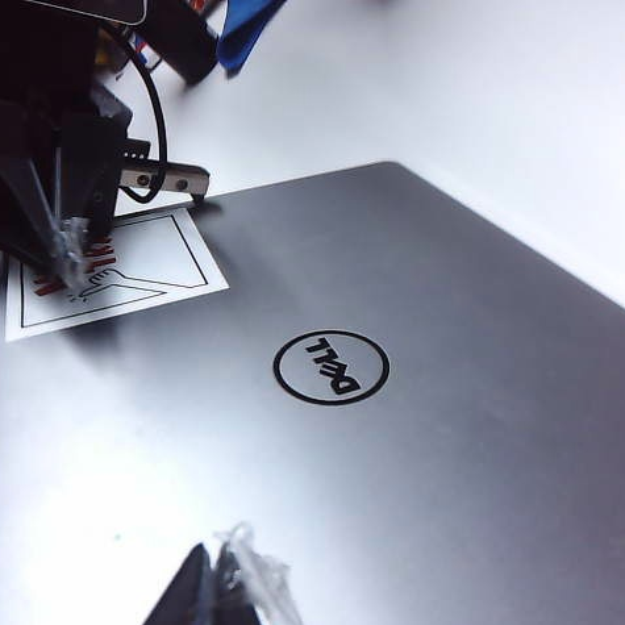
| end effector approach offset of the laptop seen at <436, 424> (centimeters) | 9.4 |
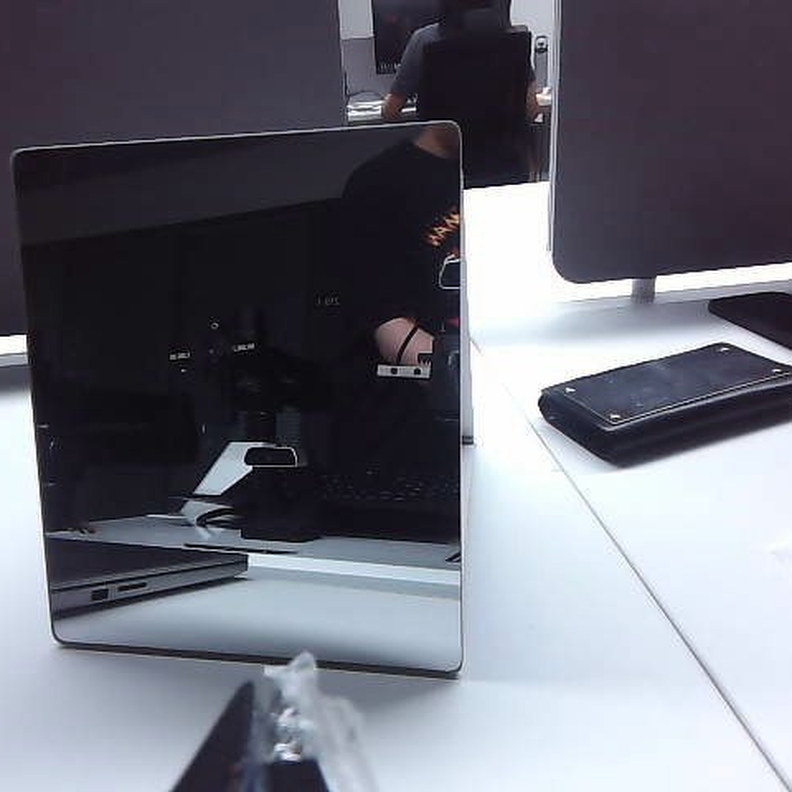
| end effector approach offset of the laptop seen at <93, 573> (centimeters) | 18.8 |
